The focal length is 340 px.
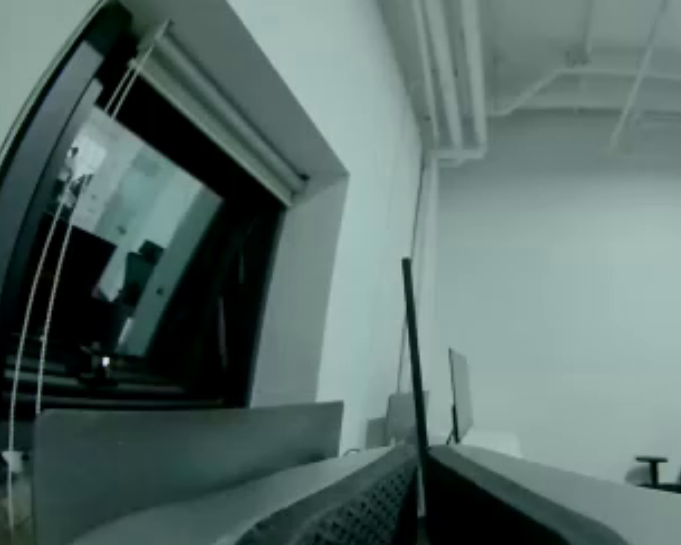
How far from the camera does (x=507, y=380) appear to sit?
2.01m

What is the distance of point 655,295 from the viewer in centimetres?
174.1

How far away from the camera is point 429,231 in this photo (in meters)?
2.24

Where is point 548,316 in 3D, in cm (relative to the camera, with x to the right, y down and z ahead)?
(142.0, 30.4, 202.6)

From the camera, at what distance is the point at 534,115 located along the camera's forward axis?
2516 mm

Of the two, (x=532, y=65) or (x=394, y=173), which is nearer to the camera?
(x=394, y=173)

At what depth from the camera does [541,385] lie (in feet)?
6.29

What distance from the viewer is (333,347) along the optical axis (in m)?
1.13

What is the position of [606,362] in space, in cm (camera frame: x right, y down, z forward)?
(176.1, 62.2, 178.0)

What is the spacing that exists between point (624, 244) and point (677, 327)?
733mm

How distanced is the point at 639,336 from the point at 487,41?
2.42 metres

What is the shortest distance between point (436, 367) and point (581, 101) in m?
2.42

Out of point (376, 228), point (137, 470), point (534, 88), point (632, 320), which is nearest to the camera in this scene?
point (137, 470)

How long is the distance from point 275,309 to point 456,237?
1.71 metres

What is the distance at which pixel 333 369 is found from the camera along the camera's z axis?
3.688 feet

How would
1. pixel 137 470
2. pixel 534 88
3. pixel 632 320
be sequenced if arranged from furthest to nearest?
1. pixel 534 88
2. pixel 632 320
3. pixel 137 470

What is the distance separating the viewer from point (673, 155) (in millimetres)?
1916

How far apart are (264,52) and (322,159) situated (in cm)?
45.1

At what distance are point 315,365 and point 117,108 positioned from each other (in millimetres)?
861

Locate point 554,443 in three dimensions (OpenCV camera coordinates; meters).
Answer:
(1.361, 1.143, 1.769)

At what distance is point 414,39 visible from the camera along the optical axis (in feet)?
5.46

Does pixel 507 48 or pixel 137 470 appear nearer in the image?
pixel 137 470

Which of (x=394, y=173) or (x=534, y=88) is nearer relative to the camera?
(x=394, y=173)
